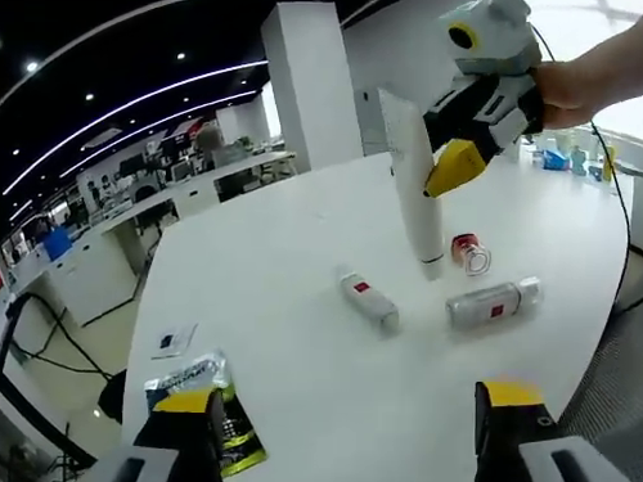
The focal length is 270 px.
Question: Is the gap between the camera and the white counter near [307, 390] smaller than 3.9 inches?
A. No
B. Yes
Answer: A

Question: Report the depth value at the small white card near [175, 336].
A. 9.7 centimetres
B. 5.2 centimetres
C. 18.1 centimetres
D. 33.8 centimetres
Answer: D

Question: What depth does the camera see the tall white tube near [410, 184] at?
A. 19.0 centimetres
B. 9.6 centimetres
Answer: A

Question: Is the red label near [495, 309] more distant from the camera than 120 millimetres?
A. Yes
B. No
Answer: A

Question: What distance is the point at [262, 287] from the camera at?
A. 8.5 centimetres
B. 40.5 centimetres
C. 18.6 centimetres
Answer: B

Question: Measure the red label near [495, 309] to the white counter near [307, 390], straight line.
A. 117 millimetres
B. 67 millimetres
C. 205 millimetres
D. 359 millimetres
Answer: C

